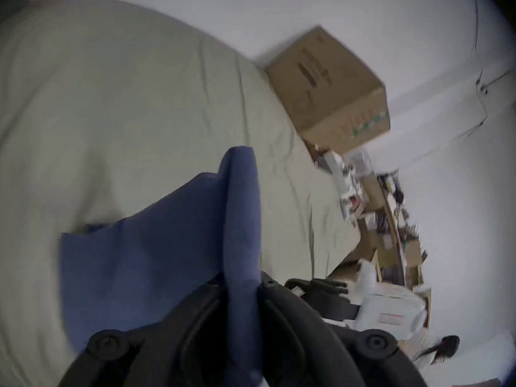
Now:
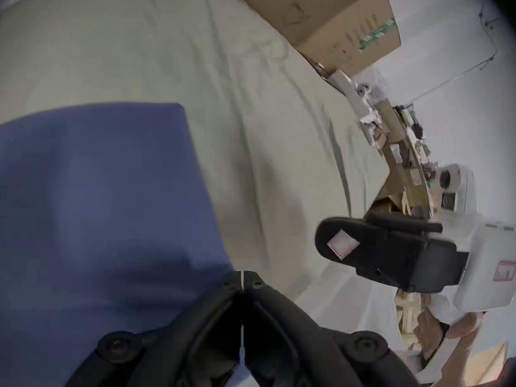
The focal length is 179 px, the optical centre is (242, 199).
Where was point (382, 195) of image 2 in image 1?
[351, 258]
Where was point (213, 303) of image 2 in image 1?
on the gripper
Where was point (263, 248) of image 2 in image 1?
hidden
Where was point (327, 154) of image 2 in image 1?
[303, 238]
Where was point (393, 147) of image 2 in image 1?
[369, 216]
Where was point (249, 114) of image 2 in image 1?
[262, 218]
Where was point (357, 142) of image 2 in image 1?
[331, 220]
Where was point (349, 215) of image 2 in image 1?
[310, 277]
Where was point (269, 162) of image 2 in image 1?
[268, 248]
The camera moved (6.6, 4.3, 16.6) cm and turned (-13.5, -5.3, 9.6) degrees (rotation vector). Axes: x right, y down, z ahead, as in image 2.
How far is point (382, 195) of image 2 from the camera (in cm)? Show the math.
Match in image 1: (351, 258)
Lens distortion: too large to triangulate
Estimated depth ~ 86.0 cm
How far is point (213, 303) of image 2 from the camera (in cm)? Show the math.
Match in image 1: it moves with the camera, so can't triangulate
Estimated depth ~ 7.4 cm
